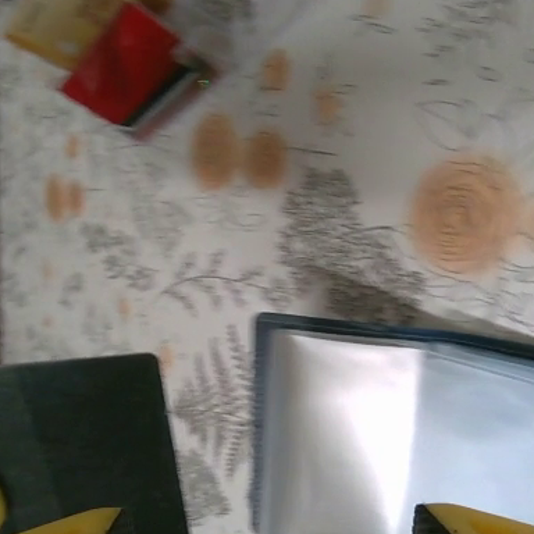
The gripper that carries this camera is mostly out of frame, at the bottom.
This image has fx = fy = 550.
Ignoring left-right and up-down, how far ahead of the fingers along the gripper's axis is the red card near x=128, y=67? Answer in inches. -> Around 10in.
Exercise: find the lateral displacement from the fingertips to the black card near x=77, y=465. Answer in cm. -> Left 5cm.
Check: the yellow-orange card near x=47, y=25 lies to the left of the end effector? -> Yes.
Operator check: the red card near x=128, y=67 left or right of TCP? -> Left.
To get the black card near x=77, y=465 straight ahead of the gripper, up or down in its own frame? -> Down.
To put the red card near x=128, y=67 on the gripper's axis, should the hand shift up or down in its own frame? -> Up.
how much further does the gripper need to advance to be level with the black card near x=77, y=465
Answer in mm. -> Around 43mm.
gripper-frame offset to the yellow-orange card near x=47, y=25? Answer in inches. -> Left 4in, up 4in and forward 10in.
